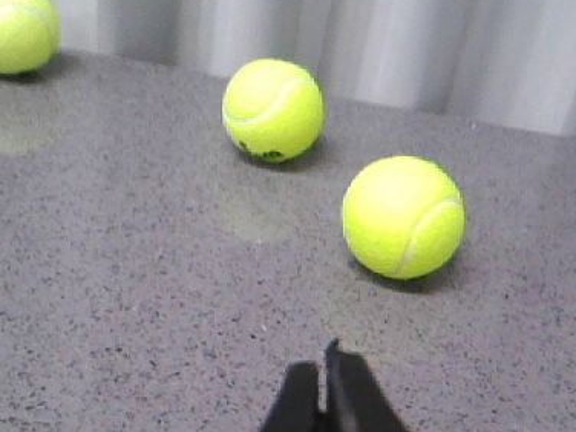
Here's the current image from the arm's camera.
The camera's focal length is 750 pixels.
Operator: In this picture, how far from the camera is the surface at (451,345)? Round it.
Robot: 15in
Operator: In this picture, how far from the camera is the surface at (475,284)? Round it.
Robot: 17in
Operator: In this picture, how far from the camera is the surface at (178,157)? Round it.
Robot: 20in
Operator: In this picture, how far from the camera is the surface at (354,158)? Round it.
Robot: 21in
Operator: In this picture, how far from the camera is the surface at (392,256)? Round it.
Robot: 15in
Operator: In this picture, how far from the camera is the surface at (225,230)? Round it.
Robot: 17in
